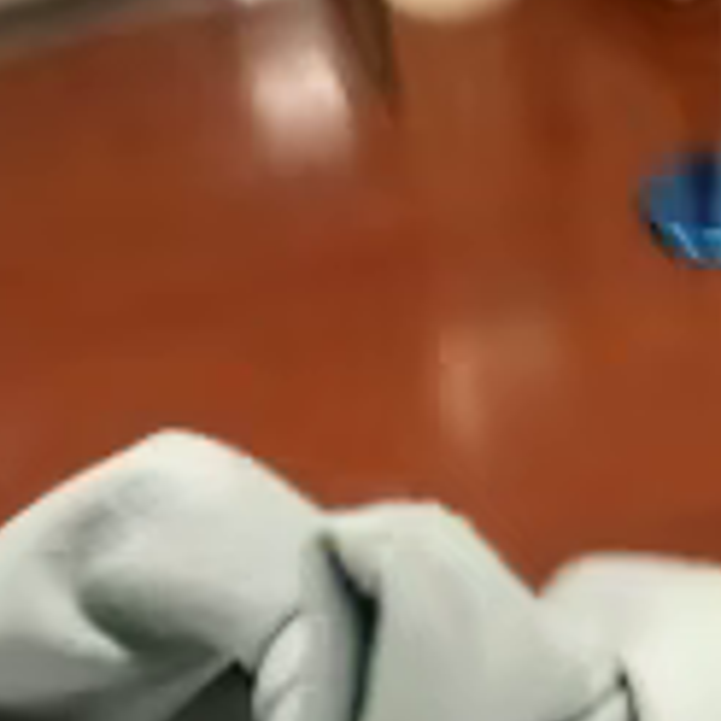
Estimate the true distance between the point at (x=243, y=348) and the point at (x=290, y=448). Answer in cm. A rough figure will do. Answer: 10 centimeters
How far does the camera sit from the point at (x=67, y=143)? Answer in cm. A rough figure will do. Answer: 108 centimeters
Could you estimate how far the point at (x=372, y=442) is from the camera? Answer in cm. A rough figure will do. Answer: 79 centimeters
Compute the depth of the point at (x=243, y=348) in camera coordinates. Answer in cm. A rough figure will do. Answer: 87 centimeters
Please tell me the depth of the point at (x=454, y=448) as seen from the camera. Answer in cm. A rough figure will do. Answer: 78 centimeters
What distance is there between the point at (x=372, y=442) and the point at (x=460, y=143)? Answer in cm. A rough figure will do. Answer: 31 centimeters
